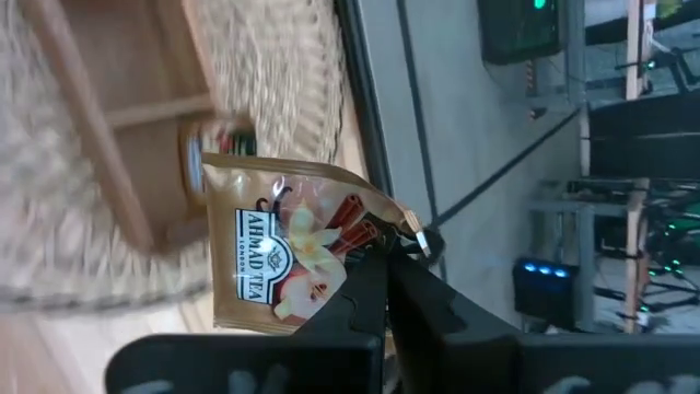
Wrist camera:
Ranking the point at [448, 172] and the point at [55, 333] by depth, the farther comes out as the point at [448, 172].
The distance between the lens and the point at [475, 213] is 8 ft.
In the real scene, the beige tea sachet at [287, 254] and the point at [550, 304] are separated by 11 ft, point to point.
Between the beige tea sachet at [287, 254] and the point at [166, 83], the one more in the foreground is the beige tea sachet at [287, 254].
The depth of the point at [569, 208] is 9 ft.
